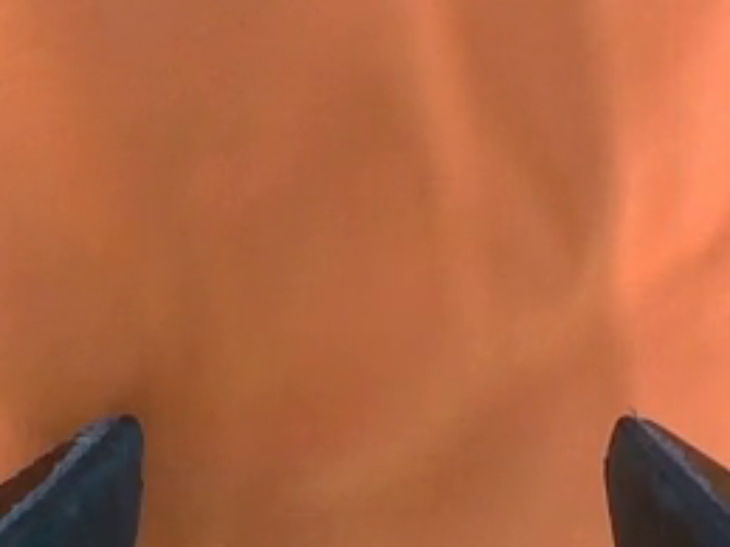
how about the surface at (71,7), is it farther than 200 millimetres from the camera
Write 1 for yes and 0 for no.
0
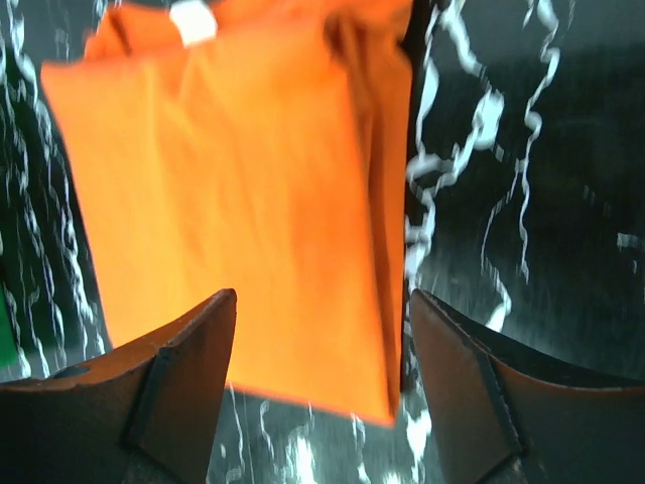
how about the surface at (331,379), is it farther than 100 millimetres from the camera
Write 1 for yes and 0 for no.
1
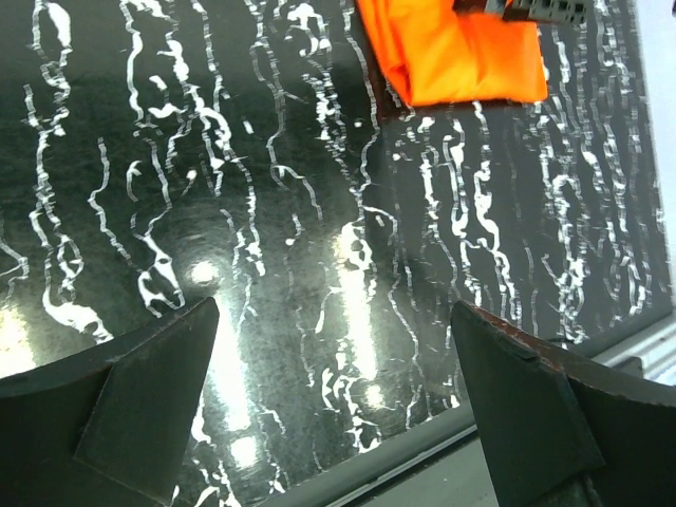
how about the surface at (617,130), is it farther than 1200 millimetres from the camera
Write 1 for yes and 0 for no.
0
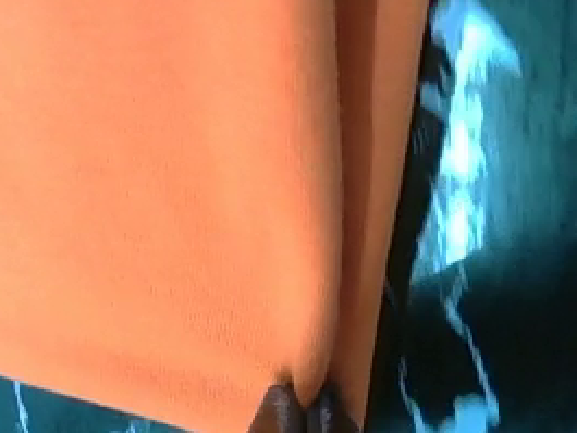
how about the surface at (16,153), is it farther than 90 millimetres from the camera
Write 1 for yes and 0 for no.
1
